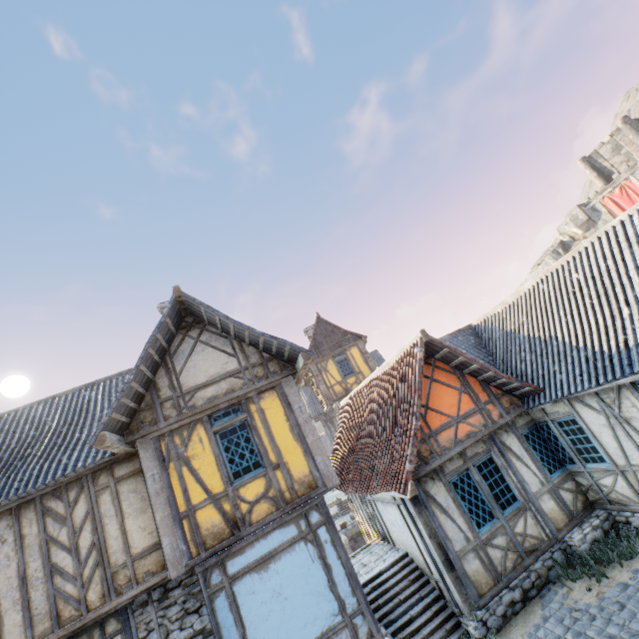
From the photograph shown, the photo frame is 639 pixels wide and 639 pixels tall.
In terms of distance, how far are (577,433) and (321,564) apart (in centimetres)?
718

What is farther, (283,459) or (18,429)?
(18,429)

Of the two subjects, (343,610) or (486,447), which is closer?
(343,610)

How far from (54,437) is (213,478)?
497 centimetres

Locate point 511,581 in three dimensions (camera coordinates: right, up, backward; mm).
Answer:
(4451, -6069, -7398)

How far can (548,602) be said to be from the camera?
6.91 metres

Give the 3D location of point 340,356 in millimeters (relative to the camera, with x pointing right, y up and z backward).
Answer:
(1484, -2589, -22094)

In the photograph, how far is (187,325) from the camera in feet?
29.5

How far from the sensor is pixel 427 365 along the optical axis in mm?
8953

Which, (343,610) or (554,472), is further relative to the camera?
(554,472)

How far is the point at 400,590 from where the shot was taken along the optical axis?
8.13 metres

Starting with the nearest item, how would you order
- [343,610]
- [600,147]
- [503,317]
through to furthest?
[343,610], [503,317], [600,147]

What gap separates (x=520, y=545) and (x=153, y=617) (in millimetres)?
8852

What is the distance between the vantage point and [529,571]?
7504mm

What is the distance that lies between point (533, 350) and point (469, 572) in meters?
5.95

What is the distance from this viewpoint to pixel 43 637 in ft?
21.5

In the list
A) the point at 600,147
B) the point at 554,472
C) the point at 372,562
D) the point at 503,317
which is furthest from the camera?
the point at 600,147

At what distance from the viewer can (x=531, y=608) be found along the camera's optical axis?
6.98m

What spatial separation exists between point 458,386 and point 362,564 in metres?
6.16

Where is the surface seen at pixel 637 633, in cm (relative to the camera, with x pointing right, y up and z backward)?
(537, -530, -539)

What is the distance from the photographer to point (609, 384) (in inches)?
271

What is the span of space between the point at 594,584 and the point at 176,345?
11064 millimetres

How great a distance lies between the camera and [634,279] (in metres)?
6.97
